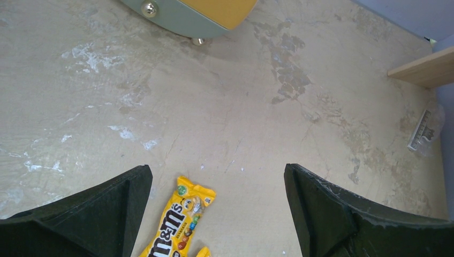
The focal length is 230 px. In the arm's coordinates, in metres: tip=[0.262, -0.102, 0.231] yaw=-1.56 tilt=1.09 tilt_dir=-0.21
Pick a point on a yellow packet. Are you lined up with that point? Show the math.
Yellow packet: at (193, 197)
Where the gripper would land if it went straight down: (167, 176)
Gap right in the image ~ 0.035 m
Gap up in the image ~ -0.030 m
Image right, in the arm's axes = (cos(yaw), sin(yaw)) = (cos(-1.56), sin(-1.56)) = (0.011, -1.000)
Image up, in the arm's axes = (-sin(yaw), cos(yaw)) = (1.000, 0.011)
Move = gap right * image right + gap up * image up = 0.035 * (0.011, -1.000) + (-0.030) * (1.000, 0.011) = (-0.030, -0.035) m
Goal = tip + move = (0.262, -0.102) + (-0.030, -0.035) = (0.232, -0.137) m
Length of the move = sqrt((-0.030)**2 + (-0.035)**2) = 0.046 m
Lined up (within 0.02 m)? 0.046 >= 0.02, so no
